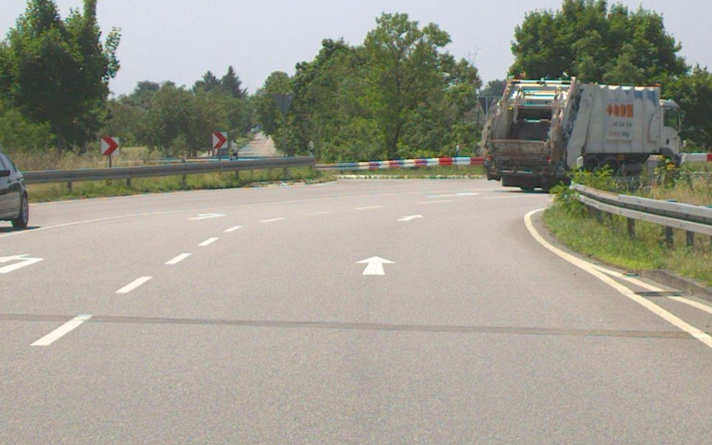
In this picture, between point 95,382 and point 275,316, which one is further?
point 275,316

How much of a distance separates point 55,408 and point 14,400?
23.0 inches

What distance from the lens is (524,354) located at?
55.9 feet

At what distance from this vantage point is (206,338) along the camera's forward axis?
18.1 metres

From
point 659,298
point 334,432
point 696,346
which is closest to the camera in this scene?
point 334,432

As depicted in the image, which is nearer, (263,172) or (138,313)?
(138,313)

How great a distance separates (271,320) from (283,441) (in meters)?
7.84

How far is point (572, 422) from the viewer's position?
12940 millimetres

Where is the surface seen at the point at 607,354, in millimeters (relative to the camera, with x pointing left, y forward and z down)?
(-1747, 17057, 912)

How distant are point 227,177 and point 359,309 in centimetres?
5197

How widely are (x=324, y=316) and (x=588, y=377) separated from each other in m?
5.23

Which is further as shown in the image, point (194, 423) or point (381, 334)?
point (381, 334)

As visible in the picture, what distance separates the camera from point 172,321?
1959 centimetres

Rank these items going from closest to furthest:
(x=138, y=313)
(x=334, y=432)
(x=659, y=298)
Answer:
(x=334, y=432) < (x=138, y=313) < (x=659, y=298)

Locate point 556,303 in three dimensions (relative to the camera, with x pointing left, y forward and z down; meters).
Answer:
(-1.83, 22.36, 0.73)

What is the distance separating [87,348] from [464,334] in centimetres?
310

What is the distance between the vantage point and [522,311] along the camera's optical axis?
21.3m

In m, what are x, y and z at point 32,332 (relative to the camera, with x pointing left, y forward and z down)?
(2.44, 18.62, 0.82)

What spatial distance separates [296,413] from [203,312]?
744 centimetres

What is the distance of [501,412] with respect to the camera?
13.4 metres

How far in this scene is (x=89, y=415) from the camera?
42.7 ft

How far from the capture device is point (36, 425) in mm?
12702

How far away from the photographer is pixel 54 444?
11.9m
